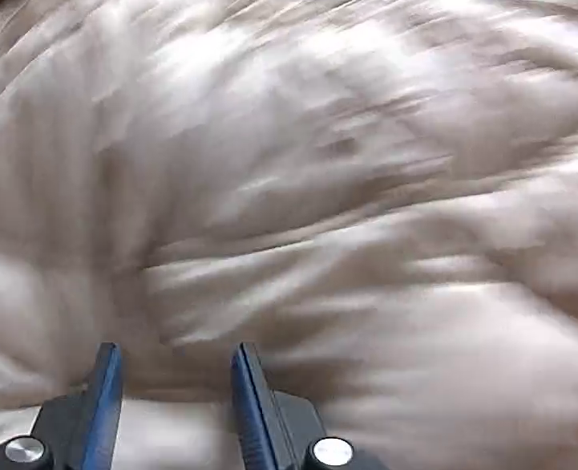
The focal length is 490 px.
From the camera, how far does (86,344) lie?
0.400 feet

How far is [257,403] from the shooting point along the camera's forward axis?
0.094 meters

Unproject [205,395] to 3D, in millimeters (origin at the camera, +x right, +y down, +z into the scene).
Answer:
(-20, 41, 120)

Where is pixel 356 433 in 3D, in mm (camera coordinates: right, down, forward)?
(17, 45, 107)

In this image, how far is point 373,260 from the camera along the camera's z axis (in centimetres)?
12.3

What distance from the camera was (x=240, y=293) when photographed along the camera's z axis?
0.400 feet

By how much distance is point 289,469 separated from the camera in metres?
0.075

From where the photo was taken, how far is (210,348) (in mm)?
120

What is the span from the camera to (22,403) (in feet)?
0.370

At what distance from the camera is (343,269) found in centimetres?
12.3

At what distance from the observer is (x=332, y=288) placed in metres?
0.122
